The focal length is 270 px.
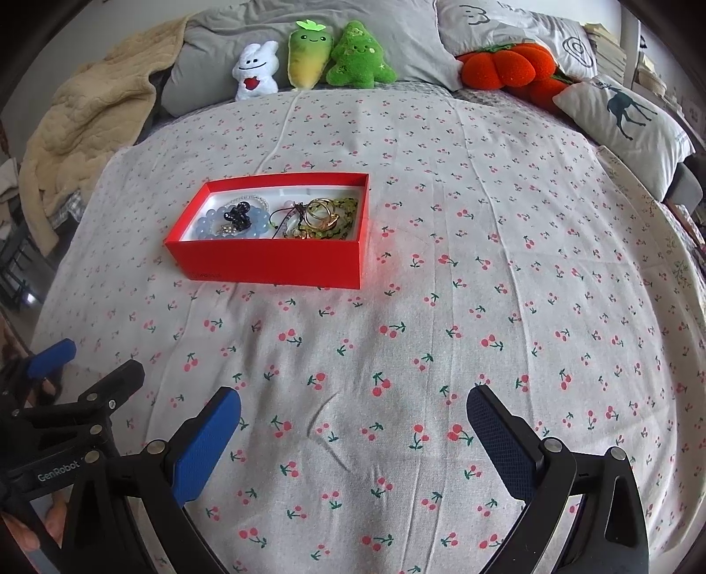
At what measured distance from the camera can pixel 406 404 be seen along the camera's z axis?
0.17 meters

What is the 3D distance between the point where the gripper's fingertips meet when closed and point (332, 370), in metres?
0.06

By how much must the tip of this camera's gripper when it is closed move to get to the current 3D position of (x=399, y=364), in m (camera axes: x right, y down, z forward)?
(0.031, 0.002, 0.059)

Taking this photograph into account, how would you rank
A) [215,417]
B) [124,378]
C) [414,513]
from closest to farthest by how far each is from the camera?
1. [215,417]
2. [124,378]
3. [414,513]

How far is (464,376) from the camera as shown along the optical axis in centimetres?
18.1

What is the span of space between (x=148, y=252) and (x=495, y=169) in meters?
0.48

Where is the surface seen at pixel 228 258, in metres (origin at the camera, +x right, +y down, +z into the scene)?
(-0.104, -0.043, 0.207)

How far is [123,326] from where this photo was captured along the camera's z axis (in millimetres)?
212

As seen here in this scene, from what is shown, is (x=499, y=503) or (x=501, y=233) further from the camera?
(x=501, y=233)

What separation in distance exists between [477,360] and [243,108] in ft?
1.84

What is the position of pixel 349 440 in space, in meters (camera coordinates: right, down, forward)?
(-0.003, 0.083, 0.159)

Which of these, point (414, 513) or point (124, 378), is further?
point (414, 513)

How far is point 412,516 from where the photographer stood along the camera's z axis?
127 mm

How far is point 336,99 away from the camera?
37.5cm

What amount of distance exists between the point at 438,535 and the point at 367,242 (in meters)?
0.25

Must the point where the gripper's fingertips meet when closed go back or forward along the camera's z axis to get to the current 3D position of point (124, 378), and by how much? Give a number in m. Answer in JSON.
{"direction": "back", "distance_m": 0.022}

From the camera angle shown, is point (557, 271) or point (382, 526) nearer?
point (382, 526)

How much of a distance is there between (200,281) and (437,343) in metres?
0.22

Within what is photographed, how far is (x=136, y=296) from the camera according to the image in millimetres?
228

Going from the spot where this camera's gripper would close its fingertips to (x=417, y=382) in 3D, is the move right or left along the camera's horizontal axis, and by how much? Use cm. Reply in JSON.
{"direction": "right", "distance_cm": 4.3}

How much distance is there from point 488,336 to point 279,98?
0.53 meters

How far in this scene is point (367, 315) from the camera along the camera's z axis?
0.21 meters

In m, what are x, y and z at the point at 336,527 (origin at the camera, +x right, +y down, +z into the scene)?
(-0.011, 0.133, 0.128)

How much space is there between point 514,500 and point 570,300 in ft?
0.62

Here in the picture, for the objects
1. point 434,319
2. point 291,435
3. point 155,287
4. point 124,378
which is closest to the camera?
point 124,378

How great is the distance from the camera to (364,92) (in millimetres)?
380

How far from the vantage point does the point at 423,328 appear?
19.9 centimetres
